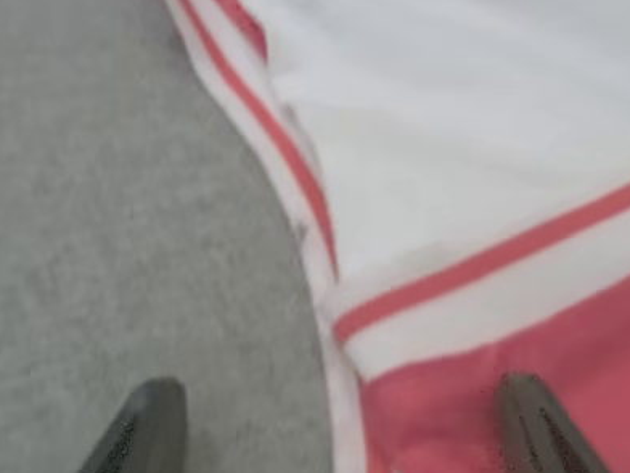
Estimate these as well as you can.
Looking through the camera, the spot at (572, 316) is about 10.8 cm away.
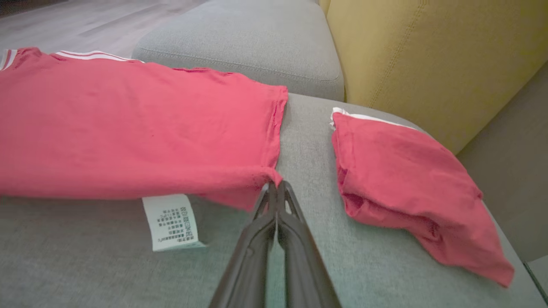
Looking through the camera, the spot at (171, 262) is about 13.9 cm away.
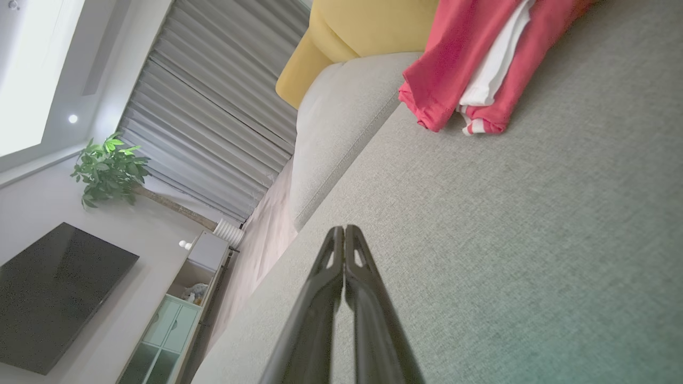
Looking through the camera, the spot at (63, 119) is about 267.6 cm away.
